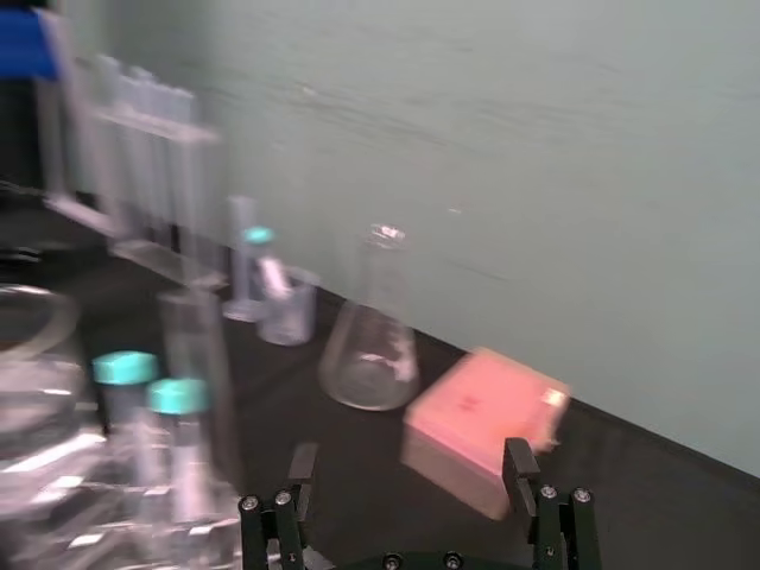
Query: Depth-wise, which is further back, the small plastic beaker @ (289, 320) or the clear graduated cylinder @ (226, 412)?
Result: The small plastic beaker.
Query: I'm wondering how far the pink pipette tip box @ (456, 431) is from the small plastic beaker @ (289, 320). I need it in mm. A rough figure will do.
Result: 197 millimetres.
